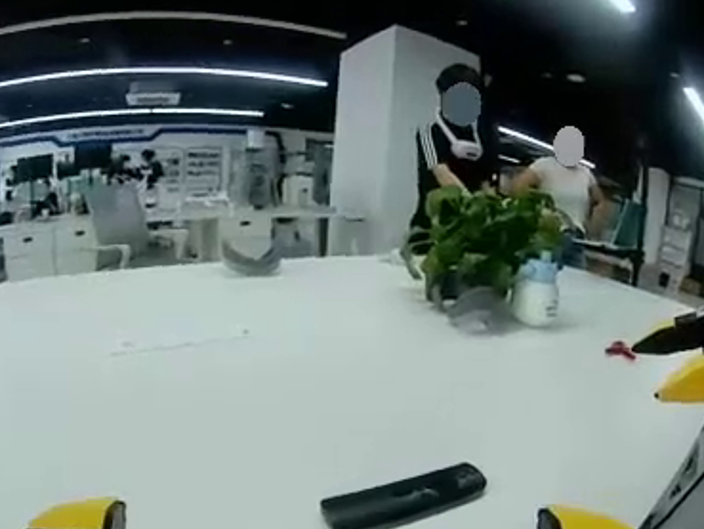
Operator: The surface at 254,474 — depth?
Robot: 32.4 cm.
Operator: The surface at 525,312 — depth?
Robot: 79.4 cm.
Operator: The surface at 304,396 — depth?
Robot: 47.5 cm.
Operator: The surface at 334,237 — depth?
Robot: 325.5 cm.
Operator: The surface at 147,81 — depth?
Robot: 429.0 cm.
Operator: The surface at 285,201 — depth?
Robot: 338.3 cm.
